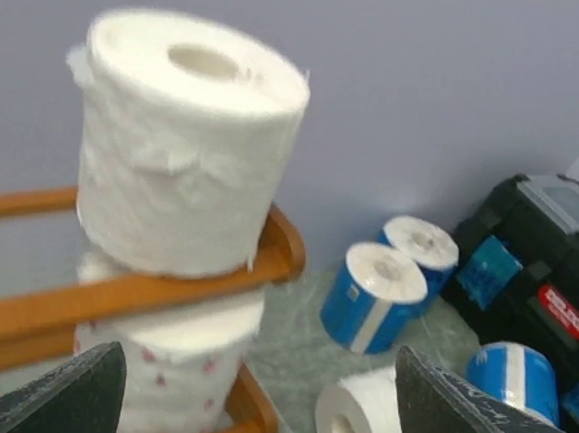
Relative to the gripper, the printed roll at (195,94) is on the left.
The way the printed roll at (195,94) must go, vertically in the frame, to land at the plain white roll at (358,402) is down.
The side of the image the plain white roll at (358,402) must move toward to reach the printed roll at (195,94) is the left.
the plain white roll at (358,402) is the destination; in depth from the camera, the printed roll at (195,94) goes farther
